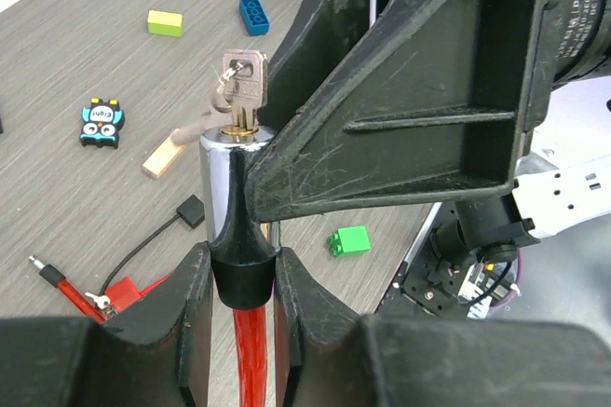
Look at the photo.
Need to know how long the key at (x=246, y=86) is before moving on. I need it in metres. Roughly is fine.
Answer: 0.02 m.
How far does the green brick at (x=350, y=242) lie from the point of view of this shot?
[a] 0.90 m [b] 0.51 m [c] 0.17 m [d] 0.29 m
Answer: [b]
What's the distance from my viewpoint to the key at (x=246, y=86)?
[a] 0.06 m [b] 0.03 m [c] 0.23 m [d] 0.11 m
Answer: [d]
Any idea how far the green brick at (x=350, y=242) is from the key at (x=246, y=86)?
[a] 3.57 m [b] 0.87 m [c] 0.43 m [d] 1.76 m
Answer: [c]
